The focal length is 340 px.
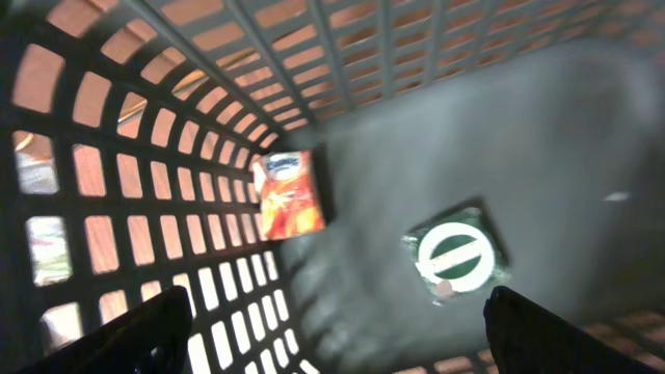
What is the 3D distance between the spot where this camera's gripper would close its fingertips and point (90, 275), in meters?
0.11

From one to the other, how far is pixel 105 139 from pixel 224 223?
0.346ft

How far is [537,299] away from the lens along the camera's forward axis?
287 millimetres

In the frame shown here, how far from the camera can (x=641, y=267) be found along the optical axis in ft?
0.91

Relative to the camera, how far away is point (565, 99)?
295mm

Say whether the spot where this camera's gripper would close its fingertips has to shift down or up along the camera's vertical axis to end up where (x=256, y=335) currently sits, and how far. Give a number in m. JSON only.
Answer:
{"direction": "down", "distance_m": 0.075}

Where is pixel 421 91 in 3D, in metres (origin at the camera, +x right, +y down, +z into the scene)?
(0.078, -0.087, 0.305)

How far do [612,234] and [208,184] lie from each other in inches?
13.06

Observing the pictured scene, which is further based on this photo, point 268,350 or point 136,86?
point 268,350

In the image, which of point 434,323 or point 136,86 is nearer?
point 136,86

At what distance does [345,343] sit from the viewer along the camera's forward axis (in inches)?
12.16

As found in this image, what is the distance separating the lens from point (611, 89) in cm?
29.0

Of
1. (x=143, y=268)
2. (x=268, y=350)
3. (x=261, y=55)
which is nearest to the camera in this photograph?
(x=143, y=268)

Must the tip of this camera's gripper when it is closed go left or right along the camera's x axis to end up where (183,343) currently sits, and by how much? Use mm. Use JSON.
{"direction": "left", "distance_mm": 41}

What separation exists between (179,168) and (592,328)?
1.088ft

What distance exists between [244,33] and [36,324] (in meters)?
0.15

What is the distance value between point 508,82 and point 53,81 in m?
0.32

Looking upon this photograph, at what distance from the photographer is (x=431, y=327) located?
298 mm

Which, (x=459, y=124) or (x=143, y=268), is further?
(x=459, y=124)

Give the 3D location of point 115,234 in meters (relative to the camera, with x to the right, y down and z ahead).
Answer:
(-0.105, 0.022, 0.160)

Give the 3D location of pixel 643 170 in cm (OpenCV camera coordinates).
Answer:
(26.1, -1.4, 28.2)

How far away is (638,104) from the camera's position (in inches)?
11.23

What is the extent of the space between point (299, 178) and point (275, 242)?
69 millimetres

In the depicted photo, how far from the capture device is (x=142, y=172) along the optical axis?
187 mm

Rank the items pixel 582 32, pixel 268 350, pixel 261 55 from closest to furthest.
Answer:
pixel 261 55
pixel 268 350
pixel 582 32

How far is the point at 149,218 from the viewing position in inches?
7.22

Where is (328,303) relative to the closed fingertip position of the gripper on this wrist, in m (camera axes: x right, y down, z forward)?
(-0.004, 0.075, 0.219)
